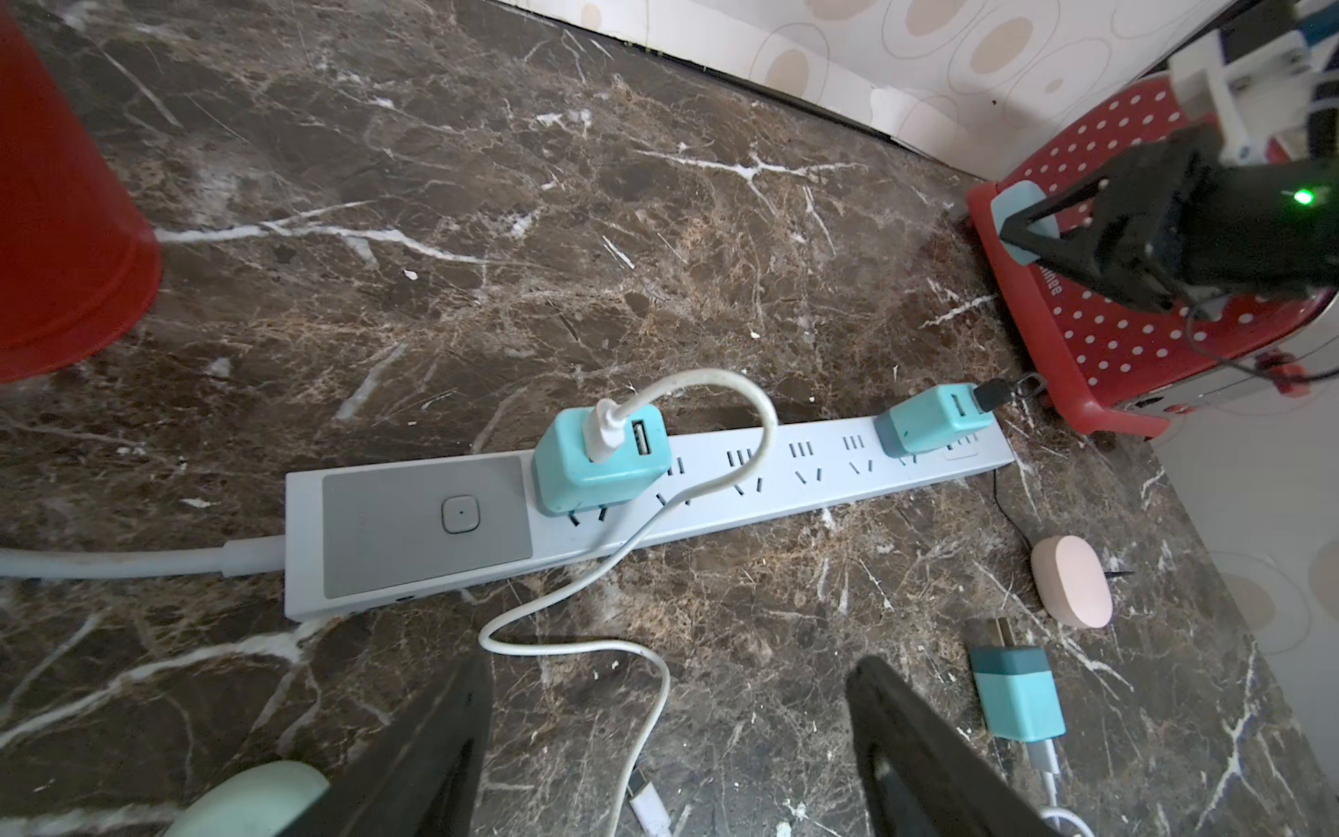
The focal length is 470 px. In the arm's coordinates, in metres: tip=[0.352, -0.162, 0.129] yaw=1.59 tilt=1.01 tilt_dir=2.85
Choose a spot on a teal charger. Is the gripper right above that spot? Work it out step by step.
Teal charger: pixel (936, 416)
Going straight down, the gripper lands at: (536, 676)
Gap right in the image ≈ 0.185 m
Gap up in the image ≈ 0.116 m
Image right, in the arm's axes = (cos(yaw), sin(yaw)) = (cos(1.59), sin(1.59)) = (-0.019, 1.000)
Image up, in the arm's axes = (-sin(yaw), cos(yaw)) = (-1.000, -0.019)
Move = gap right * image right + gap up * image up = 0.185 * (-0.019, 1.000) + 0.116 * (-1.000, -0.019) = (-0.120, 0.183) m
Goal = tip + move = (0.352, -0.162) + (-0.120, 0.183) = (0.232, 0.021) m
Distance to move = sqrt((-0.120)^2 + 0.183^2) = 0.219 m
Lined up (within 0.02 m)? 0.219 >= 0.02, so no
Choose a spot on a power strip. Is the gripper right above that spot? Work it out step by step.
Power strip: pixel (402, 530)
Going straight down, the gripper lands at: (536, 676)
Gap right in the image ≈ -0.058 m
Gap up in the image ≈ 0.042 m
Image right, in the arm's axes = (cos(yaw), sin(yaw)) = (cos(1.59), sin(1.59)) = (-0.019, 1.000)
Image up, in the arm's axes = (-sin(yaw), cos(yaw)) = (-1.000, -0.019)
Move = gap right * image right + gap up * image up = -0.058 * (-0.019, 1.000) + 0.042 * (-1.000, -0.019) = (-0.041, -0.059) m
Goal = tip + move = (0.352, -0.162) + (-0.041, -0.059) = (0.311, -0.221) m
Distance to move = sqrt((-0.041)^2 + (-0.059)^2) = 0.072 m
Lined up (within 0.02 m)? 0.072 >= 0.02, so no
